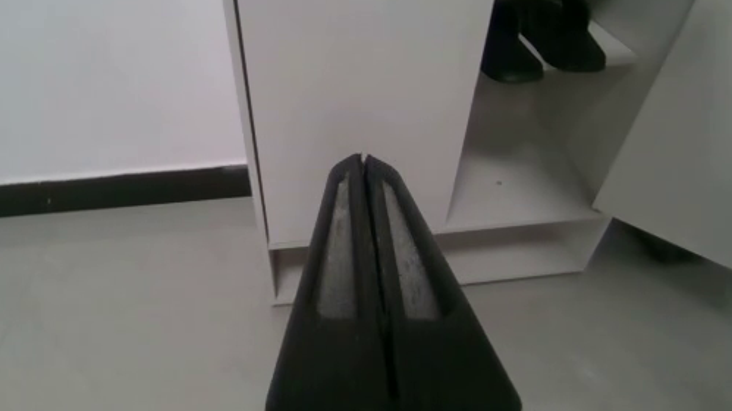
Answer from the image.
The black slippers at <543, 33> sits 65.3 cm from the camera.
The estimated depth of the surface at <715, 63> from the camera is 54.5 cm.
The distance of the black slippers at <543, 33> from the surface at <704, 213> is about 30.7 cm.
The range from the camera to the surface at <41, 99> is 70.9 cm.
